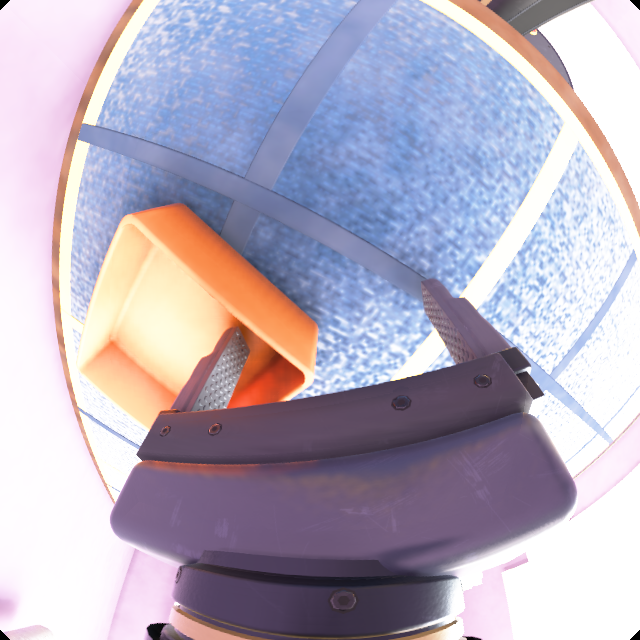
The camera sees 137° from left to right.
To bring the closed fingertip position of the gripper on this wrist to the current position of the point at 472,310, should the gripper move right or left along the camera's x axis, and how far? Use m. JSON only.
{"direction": "right", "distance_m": 0.059}

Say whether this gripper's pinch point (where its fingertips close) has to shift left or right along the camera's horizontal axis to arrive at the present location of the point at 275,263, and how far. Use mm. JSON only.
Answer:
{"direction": "left", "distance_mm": 31}

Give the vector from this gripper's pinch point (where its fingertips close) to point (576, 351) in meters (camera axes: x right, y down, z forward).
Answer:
(0.239, 0.031, 0.015)

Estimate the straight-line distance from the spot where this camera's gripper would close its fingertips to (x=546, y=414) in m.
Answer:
0.278

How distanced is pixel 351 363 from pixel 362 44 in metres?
0.201

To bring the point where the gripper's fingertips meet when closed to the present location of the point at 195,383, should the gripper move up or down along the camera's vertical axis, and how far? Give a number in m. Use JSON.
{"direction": "down", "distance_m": 0.031}

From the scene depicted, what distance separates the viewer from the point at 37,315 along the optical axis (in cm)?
20.0

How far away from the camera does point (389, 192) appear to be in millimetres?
129

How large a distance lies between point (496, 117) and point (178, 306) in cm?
23.2

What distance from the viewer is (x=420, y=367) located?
0.182 metres

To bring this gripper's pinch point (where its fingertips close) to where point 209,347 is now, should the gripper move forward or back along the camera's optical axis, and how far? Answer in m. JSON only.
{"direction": "forward", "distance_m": 0.021}

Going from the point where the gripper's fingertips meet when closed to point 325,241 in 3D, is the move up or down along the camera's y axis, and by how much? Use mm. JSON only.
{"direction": "up", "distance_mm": 42}

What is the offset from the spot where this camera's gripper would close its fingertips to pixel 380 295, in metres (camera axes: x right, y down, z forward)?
(0.031, -0.014, 0.002)

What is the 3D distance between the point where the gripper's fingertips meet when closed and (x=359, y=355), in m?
0.040

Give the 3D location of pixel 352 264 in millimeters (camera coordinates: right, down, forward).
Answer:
(18, -32, 150)

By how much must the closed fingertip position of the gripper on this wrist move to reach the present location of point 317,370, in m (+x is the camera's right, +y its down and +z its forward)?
(-0.007, 0.037, 0.032)

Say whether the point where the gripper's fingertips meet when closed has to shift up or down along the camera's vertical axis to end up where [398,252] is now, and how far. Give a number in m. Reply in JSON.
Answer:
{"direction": "up", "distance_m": 0.037}

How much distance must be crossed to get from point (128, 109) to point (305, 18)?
0.120 metres

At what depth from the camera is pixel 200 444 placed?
2.48 inches

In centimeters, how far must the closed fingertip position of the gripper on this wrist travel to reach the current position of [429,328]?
6.8
